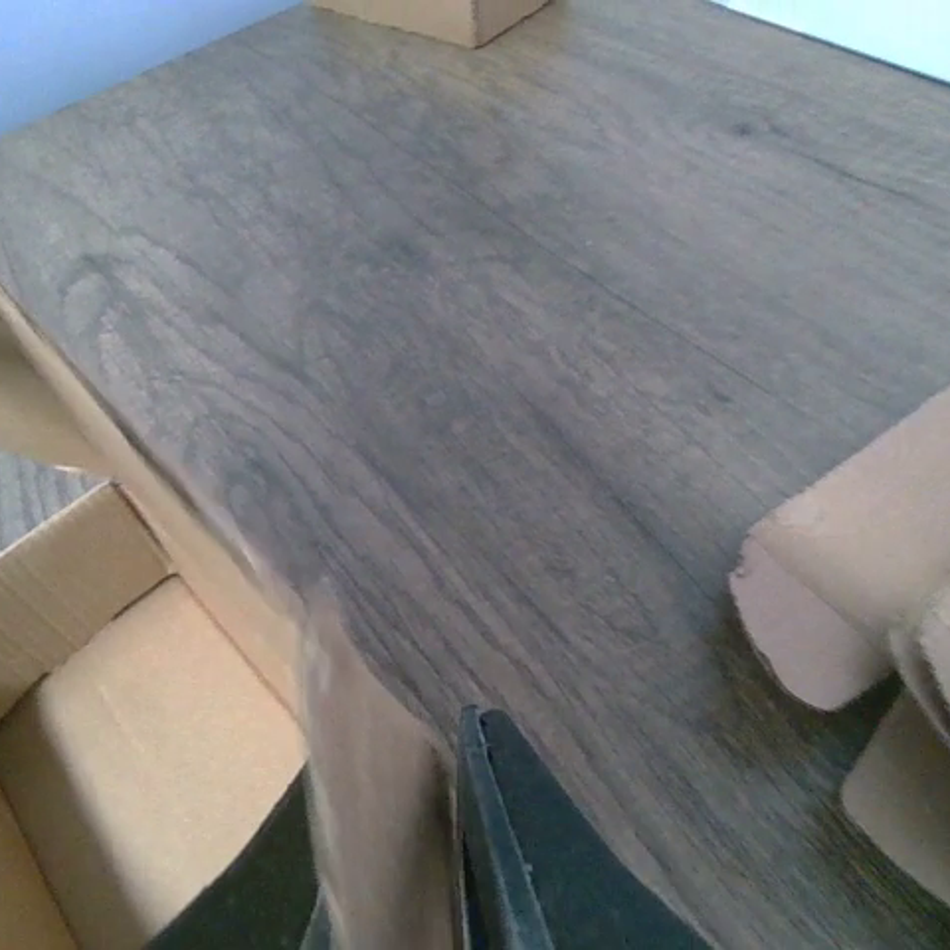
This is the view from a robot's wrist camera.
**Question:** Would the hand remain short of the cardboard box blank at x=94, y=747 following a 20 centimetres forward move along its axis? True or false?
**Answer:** false

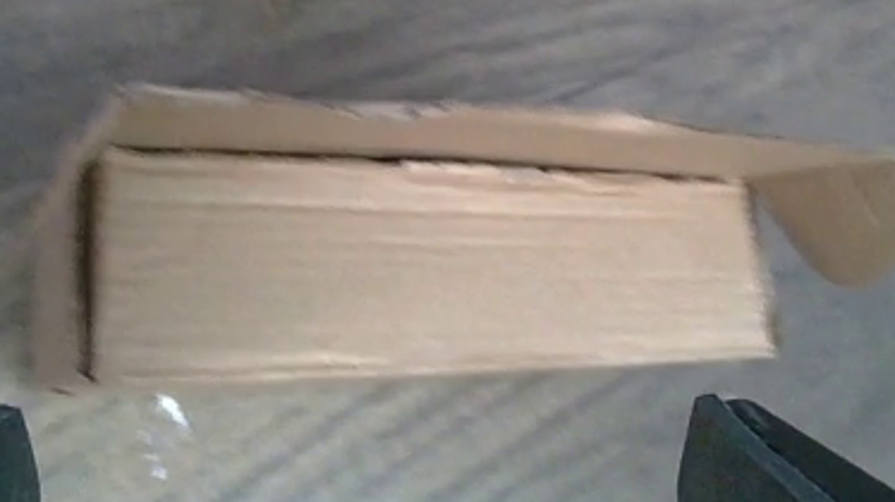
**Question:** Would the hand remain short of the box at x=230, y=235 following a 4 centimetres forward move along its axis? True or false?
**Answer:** true

